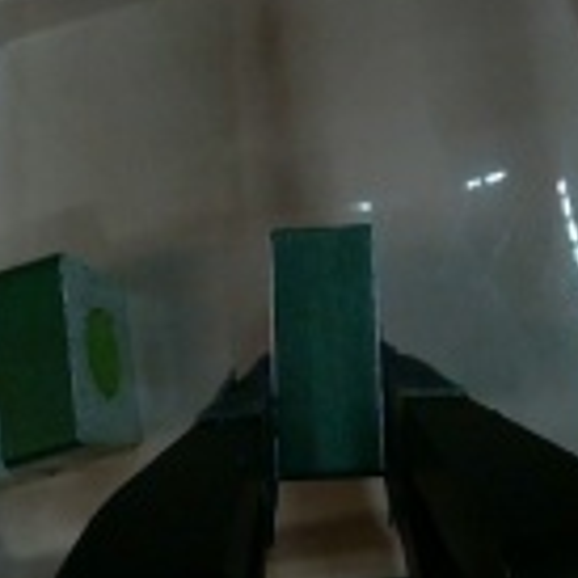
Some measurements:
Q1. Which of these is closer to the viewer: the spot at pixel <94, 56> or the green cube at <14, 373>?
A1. green cube at <14, 373>

